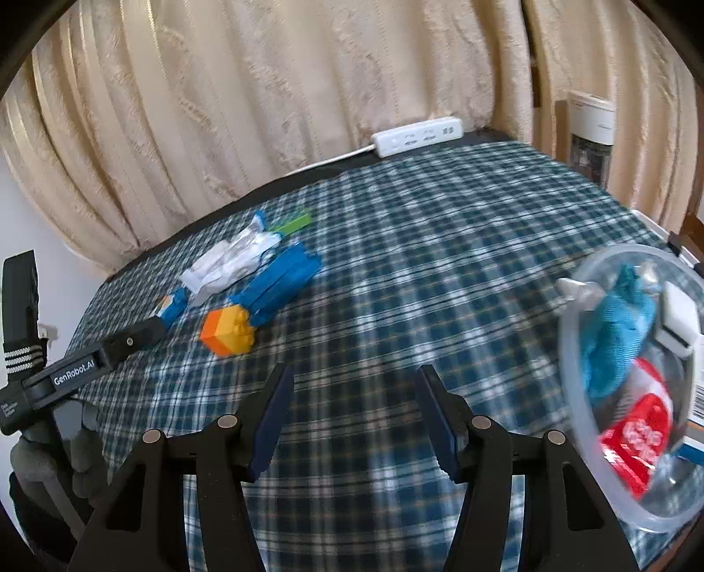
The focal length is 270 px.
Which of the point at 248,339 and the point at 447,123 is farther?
the point at 447,123

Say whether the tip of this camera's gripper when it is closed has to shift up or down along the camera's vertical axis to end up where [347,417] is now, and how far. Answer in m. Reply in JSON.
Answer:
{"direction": "down", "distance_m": 0.041}

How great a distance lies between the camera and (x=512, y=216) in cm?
24.5

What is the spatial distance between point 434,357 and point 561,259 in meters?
0.154

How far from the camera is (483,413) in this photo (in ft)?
0.455

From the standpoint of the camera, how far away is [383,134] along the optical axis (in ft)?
1.428

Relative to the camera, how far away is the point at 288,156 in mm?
473

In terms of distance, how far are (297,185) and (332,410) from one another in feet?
1.396

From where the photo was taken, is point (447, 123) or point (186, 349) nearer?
point (186, 349)

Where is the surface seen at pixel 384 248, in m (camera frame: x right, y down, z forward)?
(0.032, -0.050, 0.268)

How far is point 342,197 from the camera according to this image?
0.378 metres

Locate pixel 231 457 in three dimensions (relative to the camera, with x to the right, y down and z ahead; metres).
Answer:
(-0.034, 0.045, 0.062)

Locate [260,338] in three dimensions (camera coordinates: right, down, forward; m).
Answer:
(-0.084, 0.036, 0.235)

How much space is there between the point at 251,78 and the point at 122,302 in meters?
0.508

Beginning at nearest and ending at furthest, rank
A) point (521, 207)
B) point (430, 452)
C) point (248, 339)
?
point (430, 452) → point (248, 339) → point (521, 207)

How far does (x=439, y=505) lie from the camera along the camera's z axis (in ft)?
0.362

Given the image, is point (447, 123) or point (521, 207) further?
point (447, 123)

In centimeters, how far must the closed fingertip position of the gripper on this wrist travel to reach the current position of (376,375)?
5.5

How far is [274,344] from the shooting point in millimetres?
225

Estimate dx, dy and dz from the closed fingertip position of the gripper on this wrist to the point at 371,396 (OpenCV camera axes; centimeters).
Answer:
(1.1, 2.8, 4.1)

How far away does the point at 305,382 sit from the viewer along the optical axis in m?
0.192

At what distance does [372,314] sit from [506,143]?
0.441m

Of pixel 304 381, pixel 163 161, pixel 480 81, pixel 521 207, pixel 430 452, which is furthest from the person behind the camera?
pixel 163 161

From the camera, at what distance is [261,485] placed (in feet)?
0.466

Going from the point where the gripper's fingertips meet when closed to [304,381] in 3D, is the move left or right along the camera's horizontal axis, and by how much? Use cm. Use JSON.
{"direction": "left", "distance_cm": 3.7}

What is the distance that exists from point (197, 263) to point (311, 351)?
0.228m

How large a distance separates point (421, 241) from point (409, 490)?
217mm
